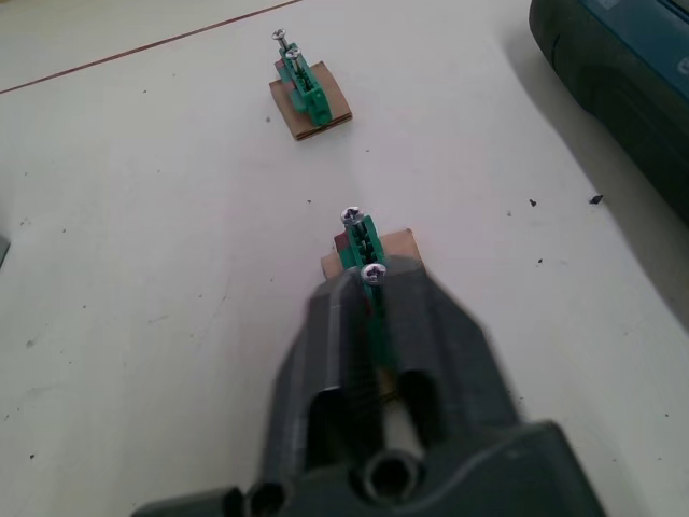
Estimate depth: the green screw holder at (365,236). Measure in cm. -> 11.2 centimetres or so.
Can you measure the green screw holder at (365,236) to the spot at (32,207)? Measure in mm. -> approx 128 millimetres
